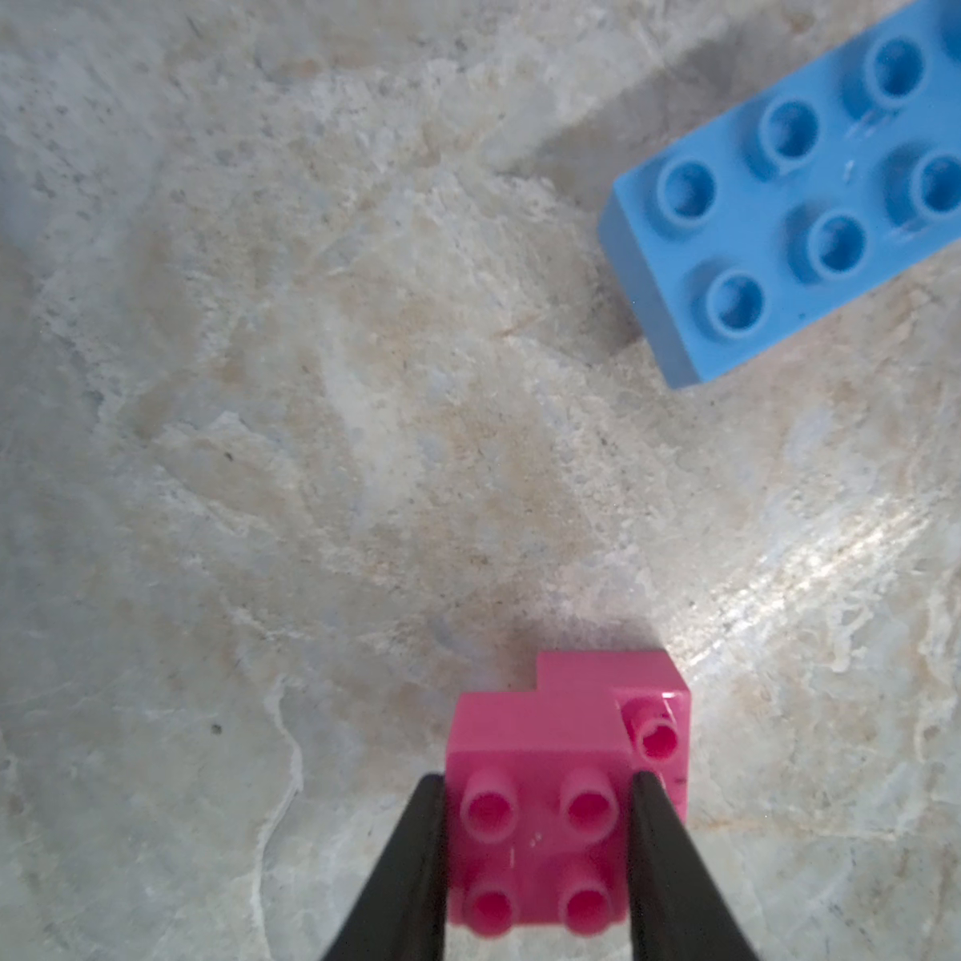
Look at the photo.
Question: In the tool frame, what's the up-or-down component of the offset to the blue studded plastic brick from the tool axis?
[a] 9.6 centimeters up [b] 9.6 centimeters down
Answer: a

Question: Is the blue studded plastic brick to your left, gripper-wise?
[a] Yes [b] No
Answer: b

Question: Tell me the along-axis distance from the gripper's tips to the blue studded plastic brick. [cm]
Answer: 3.0 centimeters

